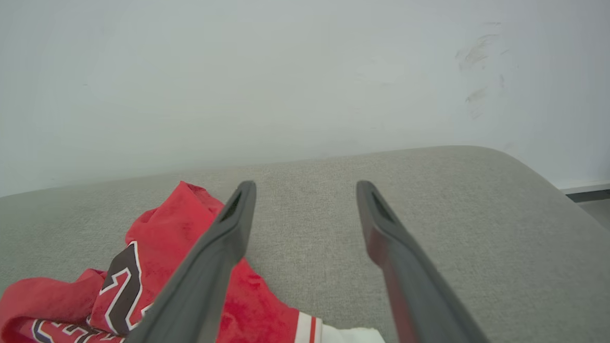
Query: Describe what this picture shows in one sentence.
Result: Two dark gripper fingers reach over a grey surface where a crumpled red cloth with black and white markings lies, with a pale wall behind.
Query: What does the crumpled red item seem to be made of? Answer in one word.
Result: Fabric
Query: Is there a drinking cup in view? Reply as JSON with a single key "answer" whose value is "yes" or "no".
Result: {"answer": "no"}
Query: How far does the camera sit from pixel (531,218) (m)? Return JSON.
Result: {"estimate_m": 0.286}
